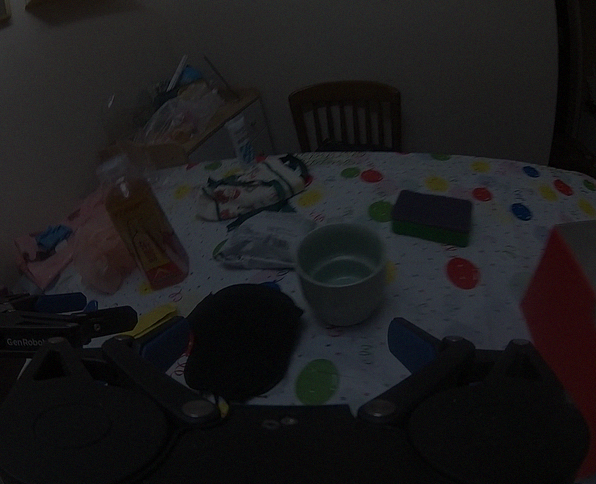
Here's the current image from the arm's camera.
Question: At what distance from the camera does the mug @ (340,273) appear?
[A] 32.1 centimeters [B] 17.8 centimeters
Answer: [A] 32.1 centimeters

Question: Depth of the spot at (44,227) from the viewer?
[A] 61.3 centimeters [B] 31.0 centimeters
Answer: [A] 61.3 centimeters

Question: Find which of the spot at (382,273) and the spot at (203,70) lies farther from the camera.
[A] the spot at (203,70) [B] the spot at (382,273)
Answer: [A] the spot at (203,70)

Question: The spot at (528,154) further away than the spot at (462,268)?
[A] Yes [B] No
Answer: [A] Yes

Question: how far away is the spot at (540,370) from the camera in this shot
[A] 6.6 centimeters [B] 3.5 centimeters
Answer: [A] 6.6 centimeters

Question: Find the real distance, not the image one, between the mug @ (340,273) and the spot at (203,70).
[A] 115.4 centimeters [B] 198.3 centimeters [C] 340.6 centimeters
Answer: [A] 115.4 centimeters

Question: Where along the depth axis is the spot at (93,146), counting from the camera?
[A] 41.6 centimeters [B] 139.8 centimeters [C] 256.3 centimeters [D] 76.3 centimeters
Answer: [D] 76.3 centimeters

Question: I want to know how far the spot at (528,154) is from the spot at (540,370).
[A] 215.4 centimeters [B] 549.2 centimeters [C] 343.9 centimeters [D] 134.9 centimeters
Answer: [D] 134.9 centimeters

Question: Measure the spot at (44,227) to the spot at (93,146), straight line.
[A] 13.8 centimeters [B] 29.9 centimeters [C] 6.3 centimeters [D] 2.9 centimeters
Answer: [B] 29.9 centimeters

